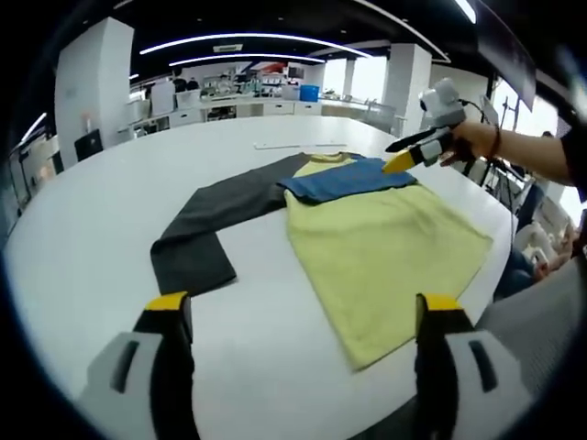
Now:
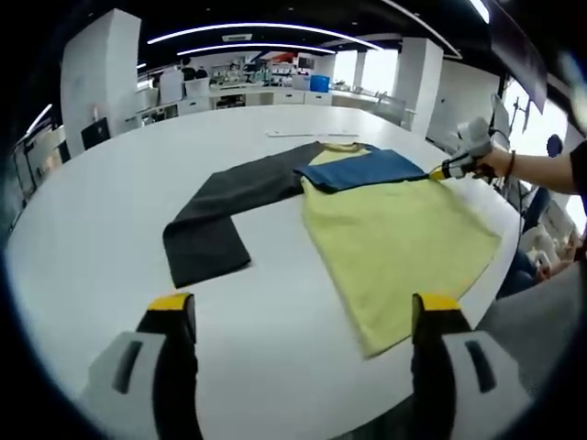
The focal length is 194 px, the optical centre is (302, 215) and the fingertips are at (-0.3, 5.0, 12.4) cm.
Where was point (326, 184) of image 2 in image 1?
[308, 196]
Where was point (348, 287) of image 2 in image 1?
[332, 301]
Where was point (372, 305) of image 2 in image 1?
[358, 319]
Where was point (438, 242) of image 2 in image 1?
[426, 249]
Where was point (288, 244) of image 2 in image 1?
[272, 259]
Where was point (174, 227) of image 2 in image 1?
[160, 244]
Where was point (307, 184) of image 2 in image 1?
[290, 197]
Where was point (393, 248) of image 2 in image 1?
[378, 259]
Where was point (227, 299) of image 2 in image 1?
[214, 315]
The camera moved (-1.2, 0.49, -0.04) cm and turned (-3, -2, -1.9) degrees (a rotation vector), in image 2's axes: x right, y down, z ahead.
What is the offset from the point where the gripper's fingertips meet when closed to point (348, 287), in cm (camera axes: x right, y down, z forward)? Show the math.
Same point in image 1: (332, 301)
Lens distortion: too large to triangulate
Depth by eye ≈ 17.7 cm
Right of the camera ≈ 4.5 cm
Down from the camera ≈ 7.1 cm
From the fingertips = (right, down, depth) - fingertips = (4.5, 7.1, 17.7) - (-0.3, 5.0, 12.4) = (4.8, 2.1, 5.3) cm
If I closed now, would that point be between the fingertips? no
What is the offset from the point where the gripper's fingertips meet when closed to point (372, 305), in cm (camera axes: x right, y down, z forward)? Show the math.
Same point in image 1: (358, 319)
Lens distortion: too large to triangulate
Depth by eye ≈ 16.2 cm
Right of the camera ≈ 6.8 cm
Down from the camera ≈ 8.6 cm
From the fingertips = (right, down, depth) - fingertips = (6.8, 8.6, 16.2) - (-0.3, 5.0, 12.4) = (7.1, 3.6, 3.8) cm
If I closed now, would that point be between the fingertips? no
